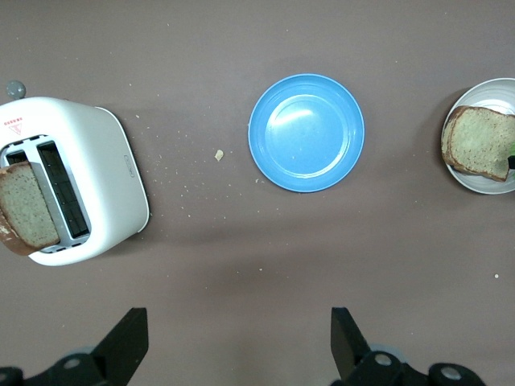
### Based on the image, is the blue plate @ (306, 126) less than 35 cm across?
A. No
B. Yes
B

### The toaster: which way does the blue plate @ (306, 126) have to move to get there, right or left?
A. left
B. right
A

